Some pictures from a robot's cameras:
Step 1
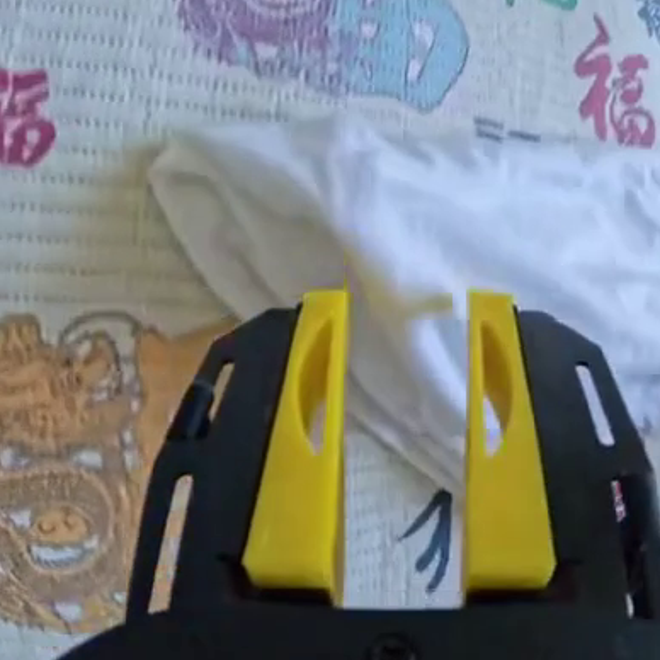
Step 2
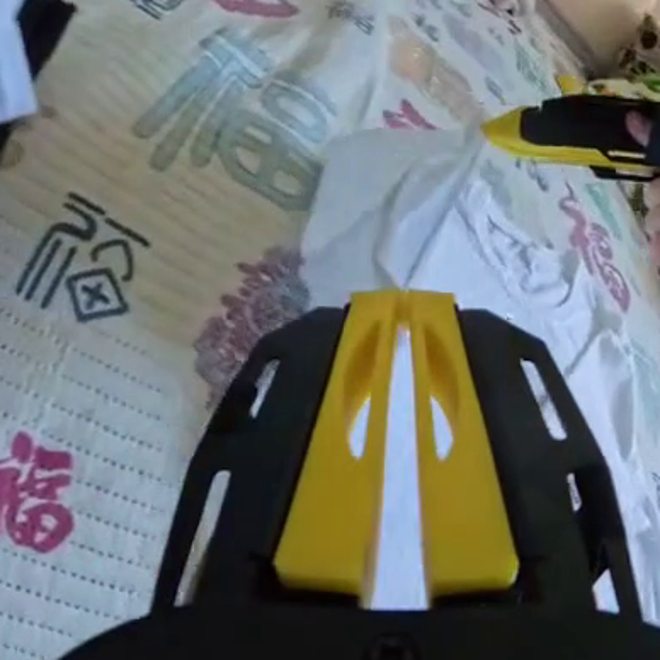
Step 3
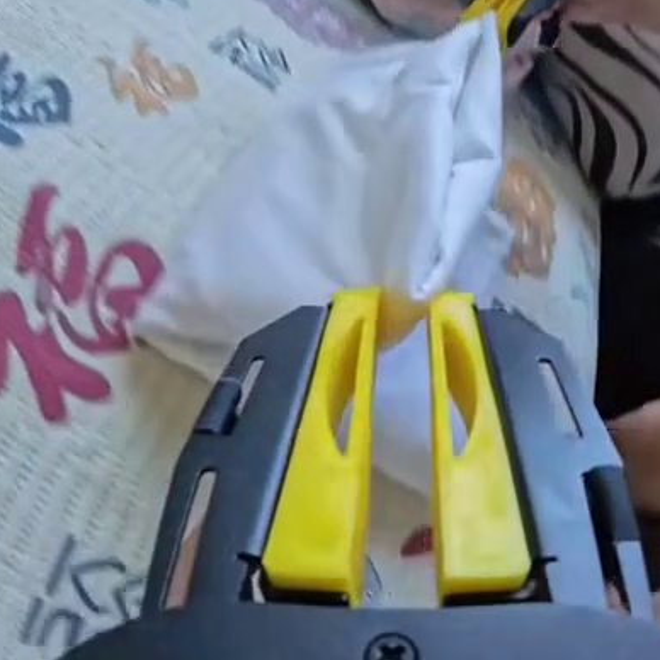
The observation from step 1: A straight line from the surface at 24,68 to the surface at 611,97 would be 14.1 inches long.
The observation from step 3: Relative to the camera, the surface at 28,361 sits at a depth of 7.5 inches.
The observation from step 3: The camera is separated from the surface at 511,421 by 3.2 inches.
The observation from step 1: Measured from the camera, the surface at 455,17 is 9.0 inches away.
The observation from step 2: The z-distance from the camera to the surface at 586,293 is 20.1 inches.
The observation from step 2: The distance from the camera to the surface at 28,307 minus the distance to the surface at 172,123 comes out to -2.9 inches.
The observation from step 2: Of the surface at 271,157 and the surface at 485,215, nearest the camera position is the surface at 271,157.
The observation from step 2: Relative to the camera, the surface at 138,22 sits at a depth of 10.7 inches.
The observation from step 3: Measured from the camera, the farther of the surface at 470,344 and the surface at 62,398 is the surface at 62,398.
